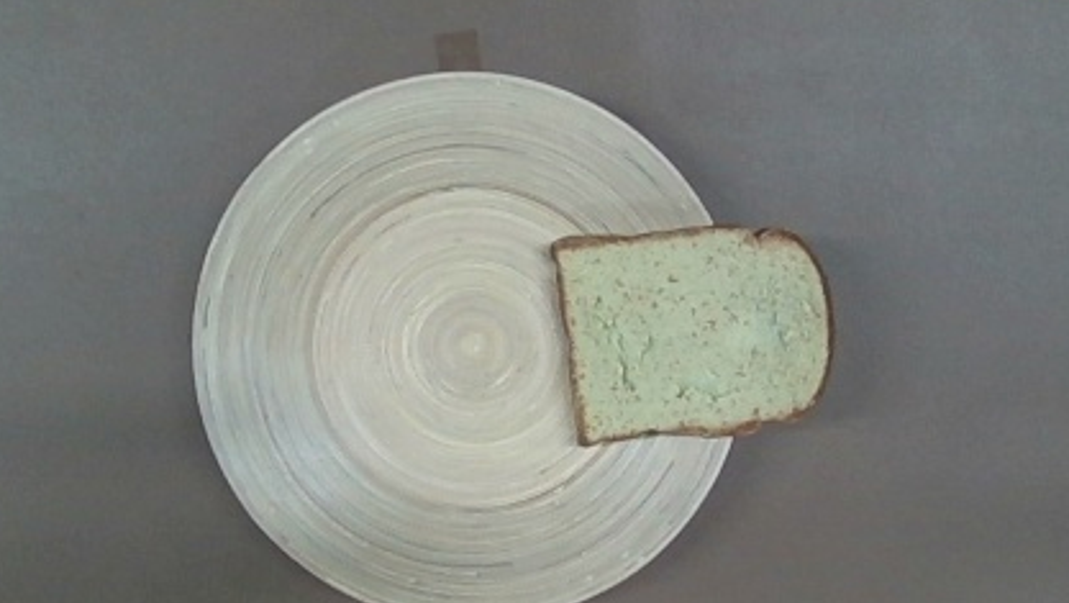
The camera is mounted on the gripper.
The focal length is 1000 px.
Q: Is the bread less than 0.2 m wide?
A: Yep.
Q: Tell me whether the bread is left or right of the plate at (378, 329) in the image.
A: Right.
